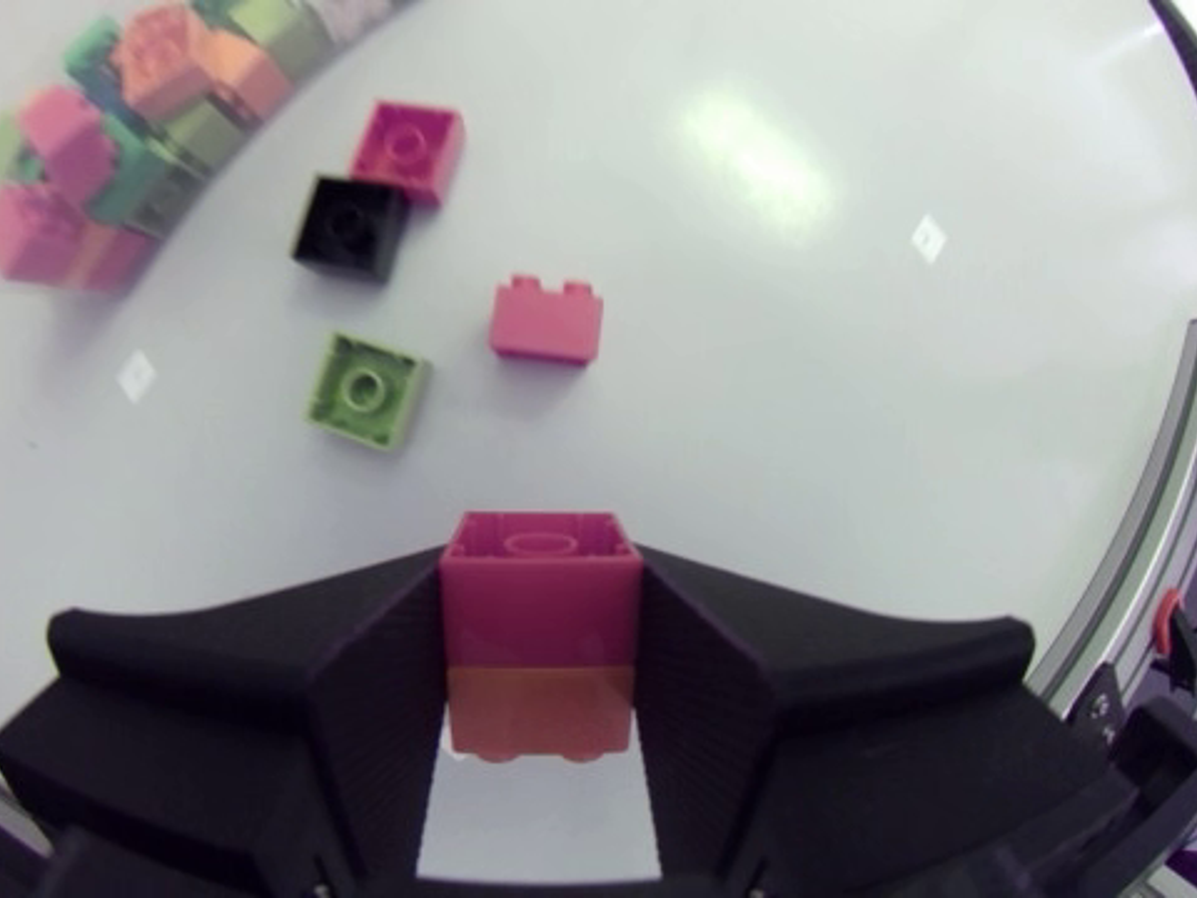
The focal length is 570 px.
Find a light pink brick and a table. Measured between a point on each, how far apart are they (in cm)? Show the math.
Light pink brick: pixel (544, 318), depth ≈ 16.3 cm
Table: pixel (861, 427), depth ≈ 19.4 cm
Gap in the image plane ≈ 12.7 cm
Depth gap = 19.4 − 16.3 = 3.1 cm
Straight-line distance = √(gap in the image plane² + depth gap²) = √(12.7² + 3.1²) = 13.1 cm
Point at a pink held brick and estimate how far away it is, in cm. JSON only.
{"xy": [542, 579], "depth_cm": 8.9}
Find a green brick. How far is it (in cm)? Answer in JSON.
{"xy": [370, 390], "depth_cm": 18.3}
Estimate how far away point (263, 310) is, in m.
0.195
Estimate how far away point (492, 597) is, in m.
0.089
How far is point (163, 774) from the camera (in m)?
0.032
